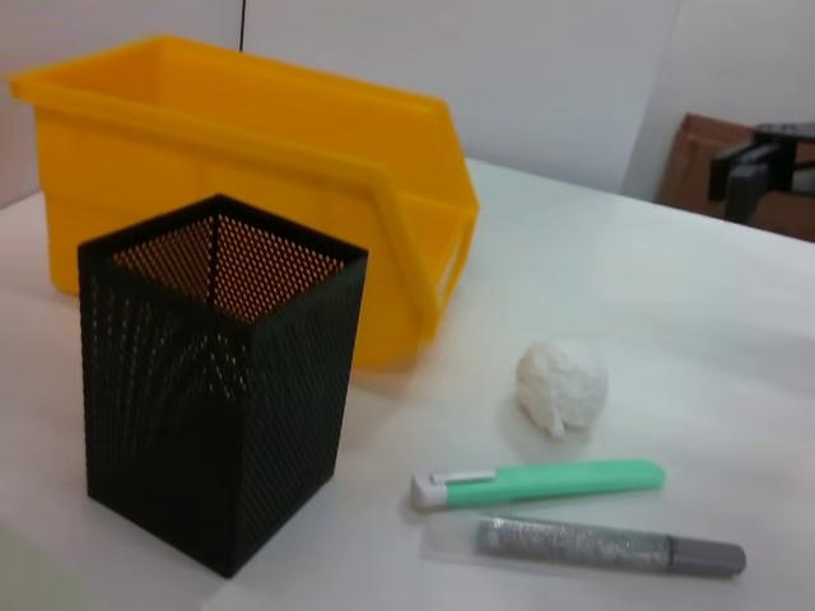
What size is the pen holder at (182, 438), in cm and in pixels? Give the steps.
True span: about 13.4 cm
Edge pixels: (177, 547), (231, 200)
Span in the image = sqrt((231 - 177)^2 + (547 - 200)^2) = 351 px
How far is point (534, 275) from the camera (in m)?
0.554
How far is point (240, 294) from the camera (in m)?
0.323
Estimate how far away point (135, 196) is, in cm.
38.1
